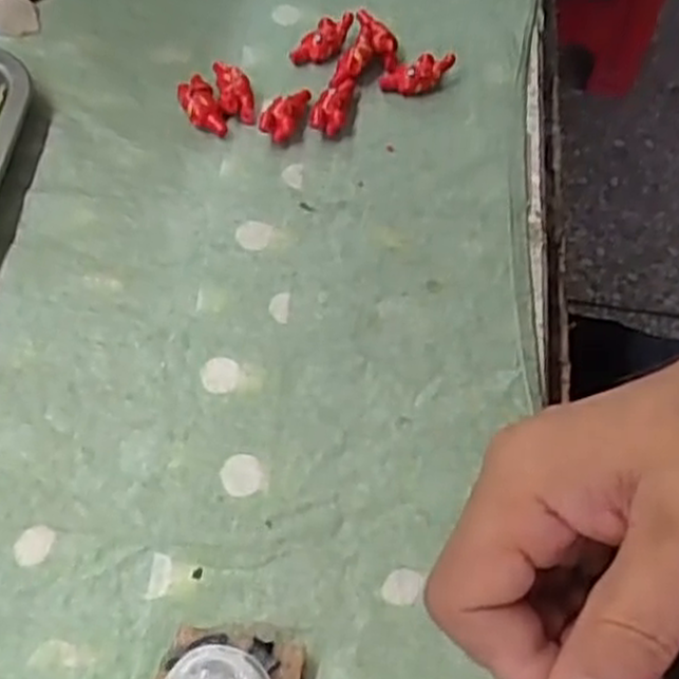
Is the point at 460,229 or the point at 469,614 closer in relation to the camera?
the point at 469,614

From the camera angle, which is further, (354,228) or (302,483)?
(354,228)

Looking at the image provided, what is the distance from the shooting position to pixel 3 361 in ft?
1.188

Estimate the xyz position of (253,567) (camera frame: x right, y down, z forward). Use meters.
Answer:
(-0.033, 0.086, 0.325)

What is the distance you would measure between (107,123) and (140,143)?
0.075 feet

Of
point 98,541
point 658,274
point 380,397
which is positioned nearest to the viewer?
point 98,541

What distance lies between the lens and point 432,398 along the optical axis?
14.46 inches

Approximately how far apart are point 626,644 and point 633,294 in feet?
3.484

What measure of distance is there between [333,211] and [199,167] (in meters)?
0.072

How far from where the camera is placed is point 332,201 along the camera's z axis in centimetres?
41.8

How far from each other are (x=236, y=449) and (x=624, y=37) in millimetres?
1201

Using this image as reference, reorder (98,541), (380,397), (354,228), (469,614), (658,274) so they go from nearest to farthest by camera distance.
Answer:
(469,614), (98,541), (380,397), (354,228), (658,274)

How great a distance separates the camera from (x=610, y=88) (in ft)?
4.479

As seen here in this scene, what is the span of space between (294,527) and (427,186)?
0.187m

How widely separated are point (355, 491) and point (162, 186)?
0.182 meters

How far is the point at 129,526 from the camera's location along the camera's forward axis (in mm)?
329

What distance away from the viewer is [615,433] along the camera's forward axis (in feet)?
0.757

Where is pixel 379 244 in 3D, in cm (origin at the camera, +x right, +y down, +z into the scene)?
(1.9, -4.6, 40.8)

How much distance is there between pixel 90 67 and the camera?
0.449 meters

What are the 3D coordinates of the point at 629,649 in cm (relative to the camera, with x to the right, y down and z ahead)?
(7.2, 7.7, 21.8)

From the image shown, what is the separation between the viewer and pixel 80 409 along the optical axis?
35.4 centimetres

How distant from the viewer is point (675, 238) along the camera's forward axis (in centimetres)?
123.7

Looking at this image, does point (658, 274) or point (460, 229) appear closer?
point (460, 229)
